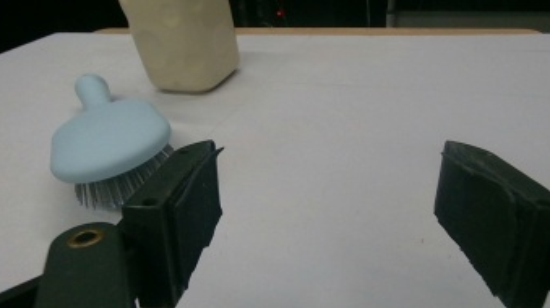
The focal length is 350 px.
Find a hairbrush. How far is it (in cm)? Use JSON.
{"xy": [106, 138], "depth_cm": 21.1}
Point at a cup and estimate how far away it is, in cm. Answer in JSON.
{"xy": [179, 26], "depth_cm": 30.8}
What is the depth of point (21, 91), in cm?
41.9
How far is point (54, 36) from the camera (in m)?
0.634
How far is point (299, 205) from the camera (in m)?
0.207
